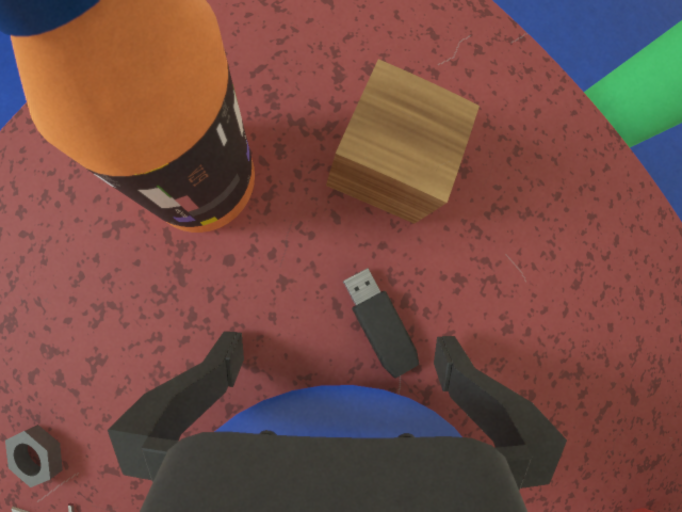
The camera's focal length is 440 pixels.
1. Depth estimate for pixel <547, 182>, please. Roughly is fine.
Looks like 21cm.
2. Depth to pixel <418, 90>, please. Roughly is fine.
16cm, roughly.
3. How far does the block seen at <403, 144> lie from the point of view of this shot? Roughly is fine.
Estimated at 16cm.
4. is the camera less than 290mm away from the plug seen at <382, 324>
Yes
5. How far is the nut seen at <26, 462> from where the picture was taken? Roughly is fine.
Roughly 16cm.
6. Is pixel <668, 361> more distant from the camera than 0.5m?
No
